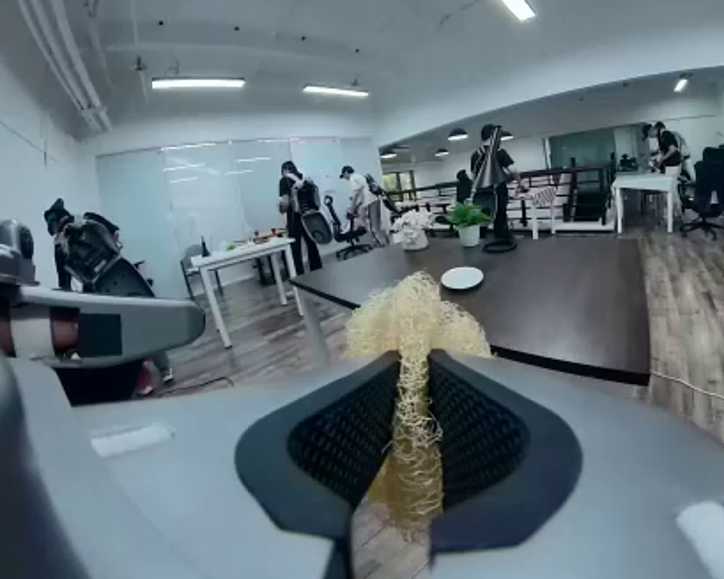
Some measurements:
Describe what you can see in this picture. A gripper is holding a tangled, pale yellow fibrous object near a dark table with a white plate and potted plants, while several people wearing equipment on their backs stand around a large white-walled room.
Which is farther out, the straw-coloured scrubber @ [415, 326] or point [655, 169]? Point [655, 169]
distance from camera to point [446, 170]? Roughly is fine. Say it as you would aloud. Four hundred eighty-seven centimetres
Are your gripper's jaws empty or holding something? Holding something
